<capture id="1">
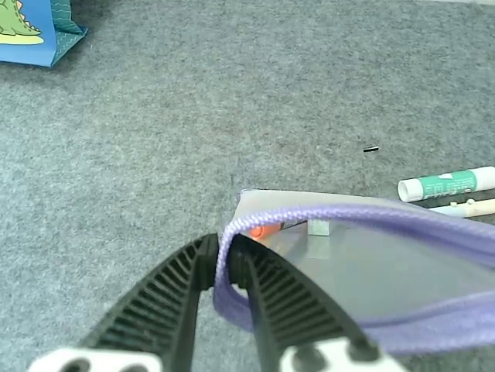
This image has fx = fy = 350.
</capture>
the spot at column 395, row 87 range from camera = 301mm
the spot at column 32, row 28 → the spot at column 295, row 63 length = 220mm
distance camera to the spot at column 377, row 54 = 307mm
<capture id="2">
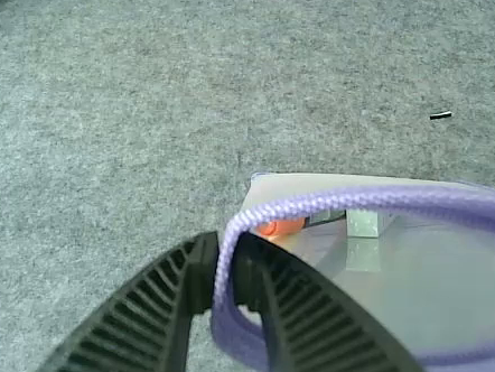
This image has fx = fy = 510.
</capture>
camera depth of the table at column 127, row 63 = 282mm
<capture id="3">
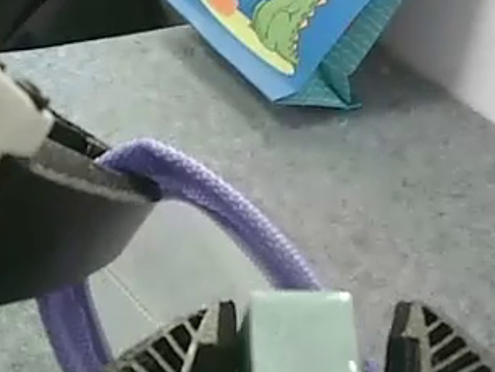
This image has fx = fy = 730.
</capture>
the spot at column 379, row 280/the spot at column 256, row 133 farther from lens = The spot at column 256, row 133
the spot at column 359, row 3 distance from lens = 496mm
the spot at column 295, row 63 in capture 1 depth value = 300mm
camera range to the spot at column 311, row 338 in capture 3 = 118mm
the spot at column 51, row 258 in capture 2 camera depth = 264mm
